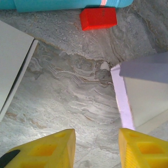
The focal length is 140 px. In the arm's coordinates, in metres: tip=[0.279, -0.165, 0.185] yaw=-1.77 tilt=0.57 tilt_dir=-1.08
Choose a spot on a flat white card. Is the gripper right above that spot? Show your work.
Flat white card: pixel (1, 66)
Going straight down, the gripper lands at: (54, 95)
Offset right in the image ≈ -0.072 m
Offset up in the image ≈ 0.051 m
Image right, in the arm's axes = (cos(yaw), sin(yaw)) = (cos(-1.77), sin(-1.77)) = (-0.198, -0.980)
Image up, in the arm's axes = (-sin(yaw), cos(yaw)) = (0.980, -0.198)
Move = offset right * image right + offset up * image up = -0.072 * (-0.198, -0.980) + 0.051 * (0.980, -0.198) = (0.064, 0.060) m
Target = tip + move = (0.279, -0.165) + (0.064, 0.060) = (0.343, -0.105) m
Distance to move = sqrt(0.064^2 + 0.060^2) = 0.088 m
Lined up (within 0.02 m)? 0.088 >= 0.02, so no
